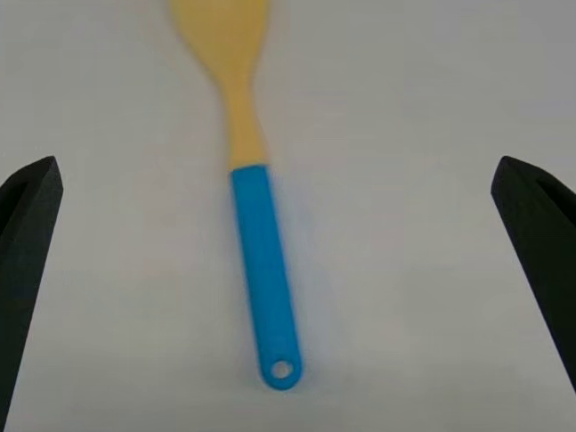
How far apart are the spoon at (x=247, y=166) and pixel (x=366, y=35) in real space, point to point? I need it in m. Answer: 0.075 metres.
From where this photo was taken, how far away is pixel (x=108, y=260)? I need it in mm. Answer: 215 millimetres.
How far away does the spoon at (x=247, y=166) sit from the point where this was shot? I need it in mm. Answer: 221 millimetres.
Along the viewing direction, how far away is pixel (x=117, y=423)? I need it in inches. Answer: 7.9 inches.
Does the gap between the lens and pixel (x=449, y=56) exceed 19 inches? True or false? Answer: False.
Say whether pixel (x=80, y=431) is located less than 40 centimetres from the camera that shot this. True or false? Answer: True.
